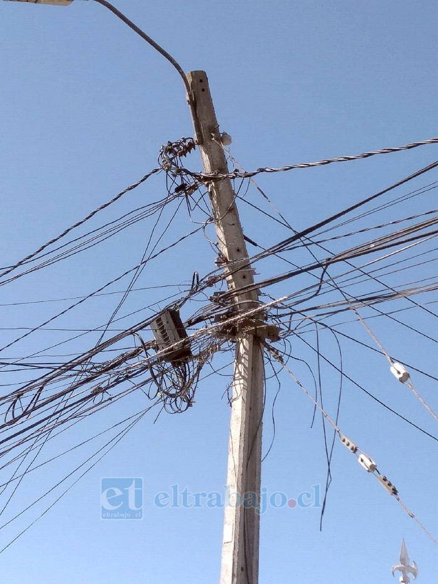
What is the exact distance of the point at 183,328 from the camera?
6.89 meters

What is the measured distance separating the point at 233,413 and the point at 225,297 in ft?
3.55

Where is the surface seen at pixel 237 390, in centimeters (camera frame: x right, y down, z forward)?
(16, 85, 635)

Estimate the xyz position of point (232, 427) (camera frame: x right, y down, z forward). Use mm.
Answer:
(109, 1131, 6176)

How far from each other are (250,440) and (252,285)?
134 cm

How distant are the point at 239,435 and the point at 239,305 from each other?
1.24 metres

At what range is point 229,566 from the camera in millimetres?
5453

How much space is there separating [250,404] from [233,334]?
75 cm

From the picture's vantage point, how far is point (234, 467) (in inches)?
233

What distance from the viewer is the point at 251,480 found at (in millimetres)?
5852

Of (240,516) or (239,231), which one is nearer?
(240,516)

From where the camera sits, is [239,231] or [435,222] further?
[239,231]

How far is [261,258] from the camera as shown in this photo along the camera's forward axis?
6492mm

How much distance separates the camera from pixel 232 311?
22.0ft

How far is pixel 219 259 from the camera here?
22.9 feet

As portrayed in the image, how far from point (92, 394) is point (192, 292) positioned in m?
1.33

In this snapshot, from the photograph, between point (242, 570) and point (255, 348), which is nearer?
point (242, 570)

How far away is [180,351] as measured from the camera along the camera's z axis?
22.4ft

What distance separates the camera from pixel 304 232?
18.5ft

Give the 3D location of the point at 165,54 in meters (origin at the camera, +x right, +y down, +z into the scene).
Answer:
(-0.50, -2.22, 6.94)

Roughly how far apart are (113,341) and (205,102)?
248 centimetres
